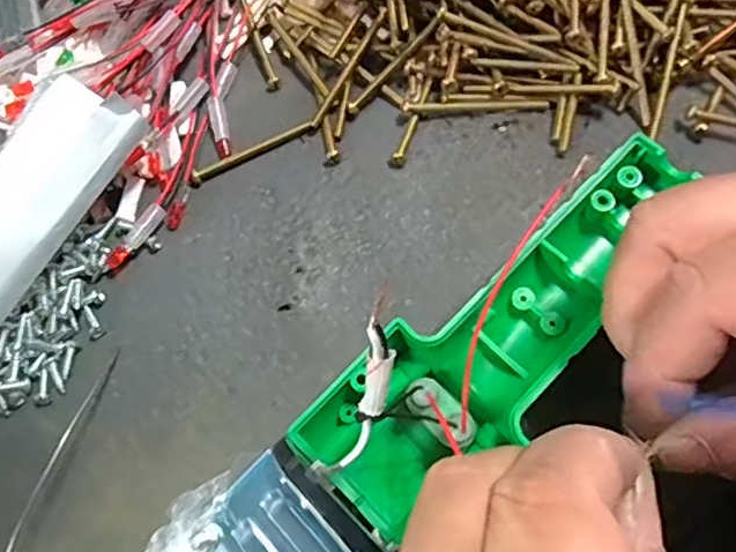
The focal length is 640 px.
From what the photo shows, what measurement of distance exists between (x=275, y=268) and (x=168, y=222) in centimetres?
4.7

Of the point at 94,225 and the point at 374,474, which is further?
the point at 94,225

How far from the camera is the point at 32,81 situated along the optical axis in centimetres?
24.7

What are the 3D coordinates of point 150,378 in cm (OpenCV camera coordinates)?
(-7.9, 3.7, 23.0)

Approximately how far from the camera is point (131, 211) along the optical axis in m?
0.246

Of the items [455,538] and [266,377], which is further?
[266,377]

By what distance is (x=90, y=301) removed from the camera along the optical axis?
0.768ft

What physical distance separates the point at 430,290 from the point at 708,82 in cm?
14.2

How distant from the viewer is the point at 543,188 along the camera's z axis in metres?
0.244

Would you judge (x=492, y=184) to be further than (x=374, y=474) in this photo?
Yes

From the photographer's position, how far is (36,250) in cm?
21.1

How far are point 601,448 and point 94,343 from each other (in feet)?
0.579

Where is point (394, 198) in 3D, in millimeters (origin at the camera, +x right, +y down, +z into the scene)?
(10, -30, 248)

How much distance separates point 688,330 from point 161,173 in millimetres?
191

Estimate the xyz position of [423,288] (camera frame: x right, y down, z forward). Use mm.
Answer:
(20, 4, 237)

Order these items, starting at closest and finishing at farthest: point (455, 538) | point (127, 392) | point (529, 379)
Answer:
point (455, 538) < point (529, 379) < point (127, 392)

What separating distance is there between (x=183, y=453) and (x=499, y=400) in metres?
0.108

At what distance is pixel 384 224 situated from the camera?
0.805 feet

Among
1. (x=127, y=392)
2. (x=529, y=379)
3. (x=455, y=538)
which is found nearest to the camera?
(x=455, y=538)

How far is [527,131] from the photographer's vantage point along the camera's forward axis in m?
0.255

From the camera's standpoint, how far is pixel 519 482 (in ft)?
0.417

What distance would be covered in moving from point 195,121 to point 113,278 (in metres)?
0.074

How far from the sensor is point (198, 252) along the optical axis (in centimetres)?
24.3
